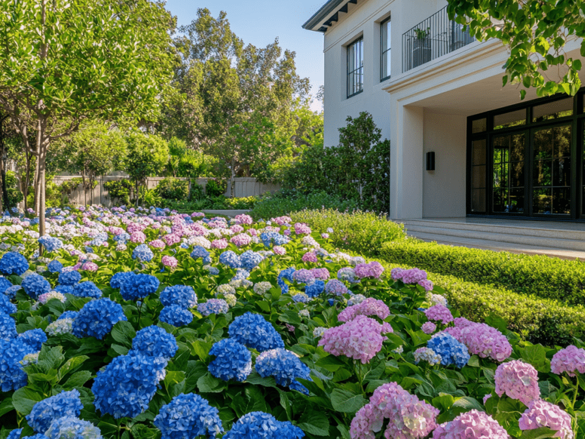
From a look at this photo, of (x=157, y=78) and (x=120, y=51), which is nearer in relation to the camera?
(x=120, y=51)

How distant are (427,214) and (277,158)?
11.0 metres

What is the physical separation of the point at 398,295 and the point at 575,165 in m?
7.76

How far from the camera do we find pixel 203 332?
175cm

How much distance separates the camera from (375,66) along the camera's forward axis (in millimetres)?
11974

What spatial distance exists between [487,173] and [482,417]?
10.7 metres

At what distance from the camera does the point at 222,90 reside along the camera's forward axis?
81.4ft

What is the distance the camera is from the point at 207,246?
3.36 m

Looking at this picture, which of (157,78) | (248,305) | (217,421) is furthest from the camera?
(157,78)

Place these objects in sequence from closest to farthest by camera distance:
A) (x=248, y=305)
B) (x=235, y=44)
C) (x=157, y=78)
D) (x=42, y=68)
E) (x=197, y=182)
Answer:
(x=248, y=305), (x=42, y=68), (x=157, y=78), (x=197, y=182), (x=235, y=44)

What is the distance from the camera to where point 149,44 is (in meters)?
5.91

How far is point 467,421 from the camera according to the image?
906mm

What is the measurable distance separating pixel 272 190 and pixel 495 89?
1299 centimetres

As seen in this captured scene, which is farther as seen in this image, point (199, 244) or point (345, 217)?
point (345, 217)

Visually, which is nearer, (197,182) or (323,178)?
(323,178)

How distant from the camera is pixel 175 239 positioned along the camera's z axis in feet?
11.7

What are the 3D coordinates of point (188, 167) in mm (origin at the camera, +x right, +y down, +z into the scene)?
(-5131, -2588, 20384)

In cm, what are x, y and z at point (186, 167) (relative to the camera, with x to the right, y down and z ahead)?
(-522, -259, 2037)

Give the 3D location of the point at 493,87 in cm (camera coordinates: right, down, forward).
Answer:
(395, -260, 801)

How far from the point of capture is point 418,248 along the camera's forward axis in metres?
5.52

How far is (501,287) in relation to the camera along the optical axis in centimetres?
399

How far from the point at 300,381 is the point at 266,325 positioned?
0.27 meters

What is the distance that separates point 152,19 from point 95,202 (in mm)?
14611
